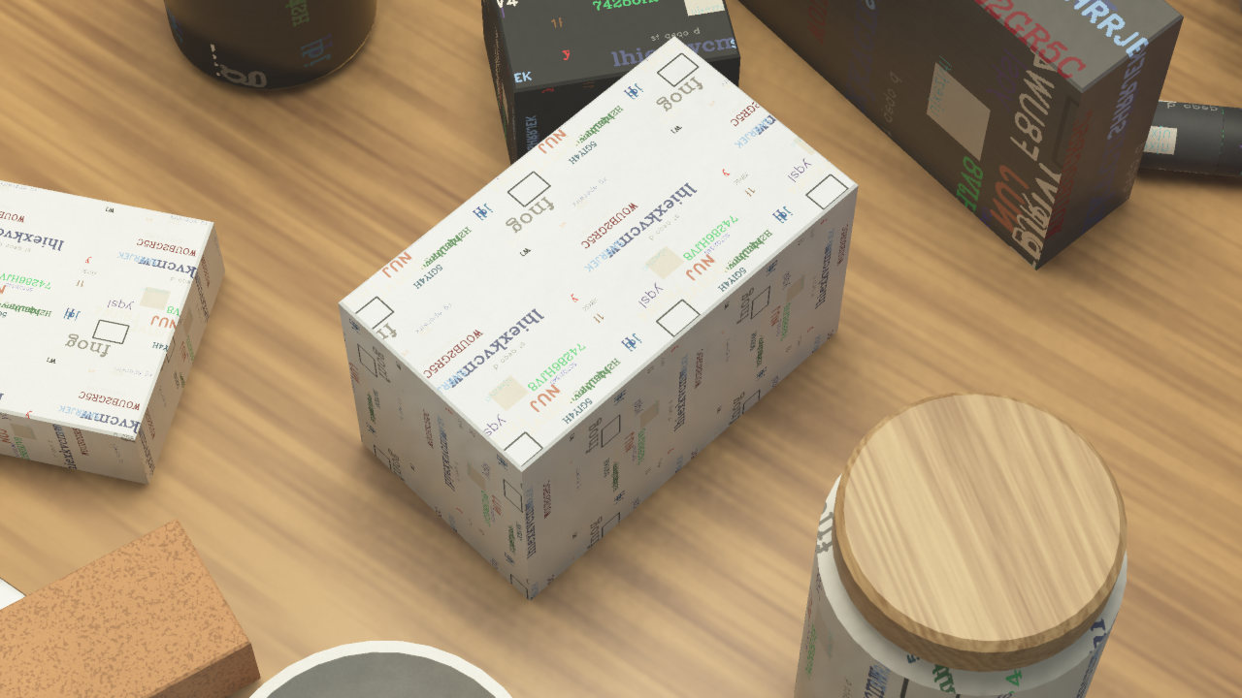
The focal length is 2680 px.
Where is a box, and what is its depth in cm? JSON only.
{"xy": [599, 313], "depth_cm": 70.5}
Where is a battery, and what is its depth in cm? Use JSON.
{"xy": [1194, 139], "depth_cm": 80.7}
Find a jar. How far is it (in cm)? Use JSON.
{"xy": [964, 557], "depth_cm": 61.9}
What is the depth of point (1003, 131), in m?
0.771
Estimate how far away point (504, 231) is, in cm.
71.8
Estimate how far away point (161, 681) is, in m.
0.710
